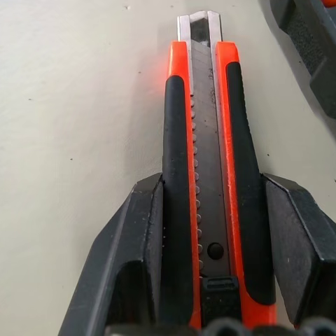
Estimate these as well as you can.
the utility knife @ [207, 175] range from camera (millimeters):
92
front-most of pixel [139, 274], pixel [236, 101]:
pixel [139, 274]
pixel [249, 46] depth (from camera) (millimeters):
127
